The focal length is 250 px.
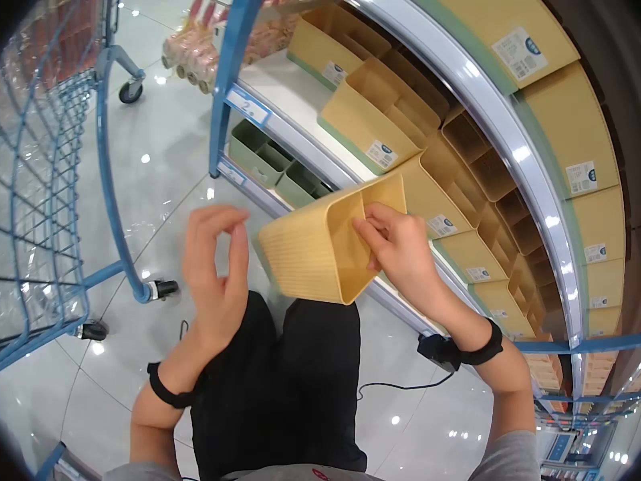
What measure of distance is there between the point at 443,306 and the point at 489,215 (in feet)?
1.038

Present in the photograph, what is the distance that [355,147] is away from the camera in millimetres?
398

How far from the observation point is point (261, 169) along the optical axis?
567 millimetres

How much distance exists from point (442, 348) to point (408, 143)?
287 mm

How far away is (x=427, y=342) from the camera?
26.5cm

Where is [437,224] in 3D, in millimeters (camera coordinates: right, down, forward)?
(206, -28, 399)

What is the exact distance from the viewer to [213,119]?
1.417 feet

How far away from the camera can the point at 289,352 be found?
0.452 meters

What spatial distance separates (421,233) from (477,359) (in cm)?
16.7

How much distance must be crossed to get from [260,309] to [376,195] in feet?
1.264

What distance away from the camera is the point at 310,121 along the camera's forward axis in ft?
1.278

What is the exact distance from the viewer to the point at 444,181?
0.387m

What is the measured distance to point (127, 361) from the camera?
1.568 ft

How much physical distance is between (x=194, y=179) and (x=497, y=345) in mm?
828

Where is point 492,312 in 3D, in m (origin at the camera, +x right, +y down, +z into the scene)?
(0.444, 0.187, 0.504)

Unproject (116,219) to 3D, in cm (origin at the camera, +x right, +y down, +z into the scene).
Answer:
(-40.2, -4.1, 35.8)

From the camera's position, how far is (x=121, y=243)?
37.5 centimetres

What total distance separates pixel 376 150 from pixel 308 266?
0.251 metres
